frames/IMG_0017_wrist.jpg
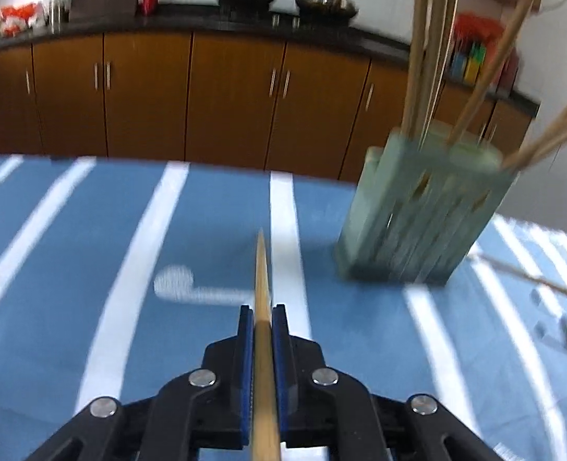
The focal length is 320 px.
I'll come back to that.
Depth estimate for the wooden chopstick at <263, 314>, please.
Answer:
0.125 meters
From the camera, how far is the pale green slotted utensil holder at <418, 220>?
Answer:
0.253 meters
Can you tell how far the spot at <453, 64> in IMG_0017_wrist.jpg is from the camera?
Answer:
1.615 meters
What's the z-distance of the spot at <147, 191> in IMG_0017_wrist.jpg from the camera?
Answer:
0.336 meters
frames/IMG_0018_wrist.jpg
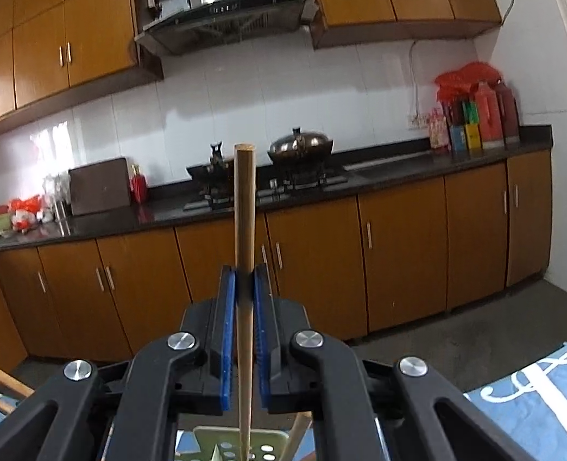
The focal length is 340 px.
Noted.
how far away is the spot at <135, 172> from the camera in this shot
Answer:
1.763 meters
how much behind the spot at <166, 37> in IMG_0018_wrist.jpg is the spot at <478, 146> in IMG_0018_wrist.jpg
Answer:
0.272 meters
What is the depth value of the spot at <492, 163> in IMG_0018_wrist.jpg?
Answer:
1.326 meters
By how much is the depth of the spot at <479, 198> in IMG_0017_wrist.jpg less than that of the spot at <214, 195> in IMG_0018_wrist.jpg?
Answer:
1.296 meters
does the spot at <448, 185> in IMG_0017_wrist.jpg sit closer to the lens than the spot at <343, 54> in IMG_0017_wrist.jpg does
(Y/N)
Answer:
Y
